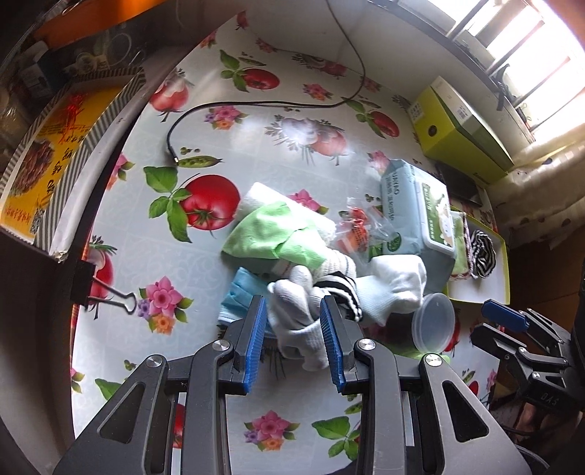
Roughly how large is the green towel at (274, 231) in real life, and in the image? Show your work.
Real size: about 8.0 cm
Opposite edges: (236, 225), (322, 239)
Apparent size = sqrt((322 - 236)^2 + (239 - 225)^2) = 87 px
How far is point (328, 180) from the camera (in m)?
0.278
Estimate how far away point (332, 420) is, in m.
0.197
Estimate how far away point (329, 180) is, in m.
0.278
